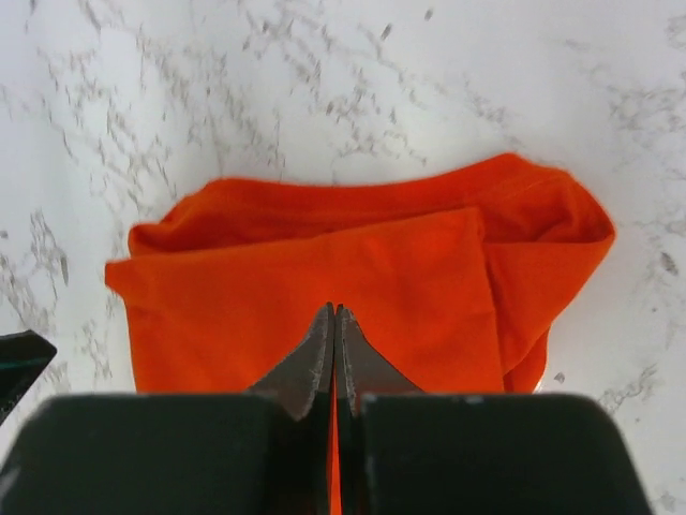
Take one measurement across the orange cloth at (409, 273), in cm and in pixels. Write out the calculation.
Physical size ≈ 24.0 cm
Opposite edges: (106, 273), (591, 273)
Size in the image = 591 - 106 = 485 px
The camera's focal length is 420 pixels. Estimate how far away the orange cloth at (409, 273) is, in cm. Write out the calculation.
Distance from the camera = focal length × physical size / size in the image = 420 × 24.0 / 485 = 20.8 cm
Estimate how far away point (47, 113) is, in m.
0.310
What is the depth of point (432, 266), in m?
0.207
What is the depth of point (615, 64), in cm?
22.4
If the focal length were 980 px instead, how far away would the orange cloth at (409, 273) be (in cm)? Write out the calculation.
Distance from the camera = focal length × physical size / size in the image = 980 × 24.0 / 485 = 48.5 cm
